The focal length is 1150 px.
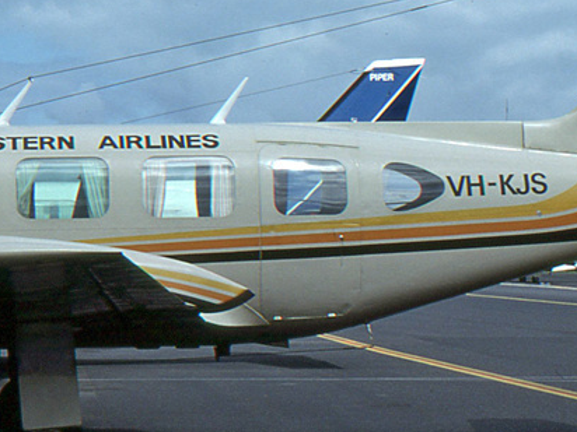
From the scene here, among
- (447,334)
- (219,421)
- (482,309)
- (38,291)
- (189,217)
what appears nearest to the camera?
(38,291)

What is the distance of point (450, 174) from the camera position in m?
11.0

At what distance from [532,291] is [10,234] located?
155 ft

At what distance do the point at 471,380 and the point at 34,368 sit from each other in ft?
30.2

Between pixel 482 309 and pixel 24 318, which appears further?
pixel 482 309

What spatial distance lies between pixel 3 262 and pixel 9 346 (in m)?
2.56

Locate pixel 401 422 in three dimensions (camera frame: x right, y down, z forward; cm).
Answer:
(123, 229, 1283)

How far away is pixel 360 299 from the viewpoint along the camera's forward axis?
1068 cm

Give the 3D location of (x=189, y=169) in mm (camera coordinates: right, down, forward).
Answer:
(-897, -418, 10432)

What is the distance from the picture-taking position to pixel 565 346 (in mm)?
23409

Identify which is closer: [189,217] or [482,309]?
[189,217]

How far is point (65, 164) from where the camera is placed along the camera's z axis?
10.3m

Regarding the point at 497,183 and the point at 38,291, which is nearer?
the point at 38,291

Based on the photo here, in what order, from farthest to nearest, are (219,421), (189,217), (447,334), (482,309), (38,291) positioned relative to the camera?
(482,309) > (447,334) > (219,421) > (189,217) > (38,291)

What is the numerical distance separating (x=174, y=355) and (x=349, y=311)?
9.61 metres

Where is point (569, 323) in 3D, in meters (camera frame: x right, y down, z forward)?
(7.13, 2.76, 30.10)

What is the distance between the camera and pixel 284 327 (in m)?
10.6

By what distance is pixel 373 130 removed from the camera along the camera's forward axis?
11200 mm

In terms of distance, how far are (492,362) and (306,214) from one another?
33.5ft

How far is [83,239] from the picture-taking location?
10225 millimetres

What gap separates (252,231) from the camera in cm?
1043

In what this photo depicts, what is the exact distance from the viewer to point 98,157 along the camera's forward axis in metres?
10.4

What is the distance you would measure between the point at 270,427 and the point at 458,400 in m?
3.37
